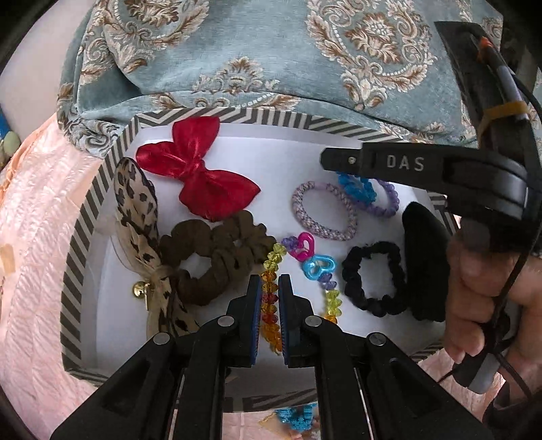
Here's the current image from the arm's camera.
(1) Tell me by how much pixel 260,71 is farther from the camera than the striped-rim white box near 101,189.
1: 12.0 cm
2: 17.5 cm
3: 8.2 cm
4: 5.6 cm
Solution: 3
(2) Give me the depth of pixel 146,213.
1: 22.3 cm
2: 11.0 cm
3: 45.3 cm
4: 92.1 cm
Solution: 2
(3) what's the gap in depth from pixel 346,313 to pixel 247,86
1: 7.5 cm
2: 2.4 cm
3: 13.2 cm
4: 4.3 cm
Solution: 1
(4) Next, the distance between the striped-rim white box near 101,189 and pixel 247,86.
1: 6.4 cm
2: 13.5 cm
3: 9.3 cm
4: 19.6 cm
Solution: 4
